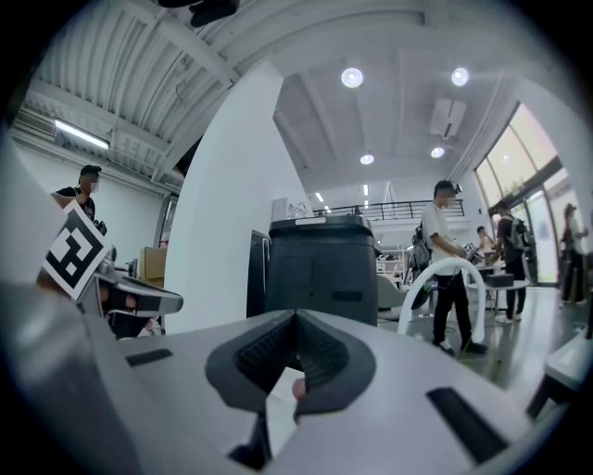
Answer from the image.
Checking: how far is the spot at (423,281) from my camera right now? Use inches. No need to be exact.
Looks like 7 in.
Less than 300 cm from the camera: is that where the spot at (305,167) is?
No.
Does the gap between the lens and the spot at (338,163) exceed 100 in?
Yes.
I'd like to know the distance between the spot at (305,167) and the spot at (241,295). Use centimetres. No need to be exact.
About 638 cm apart.
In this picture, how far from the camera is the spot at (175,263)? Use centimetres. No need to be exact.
Depth: 34 cm.
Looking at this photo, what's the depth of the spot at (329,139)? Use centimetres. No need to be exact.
About 436 cm from the camera.
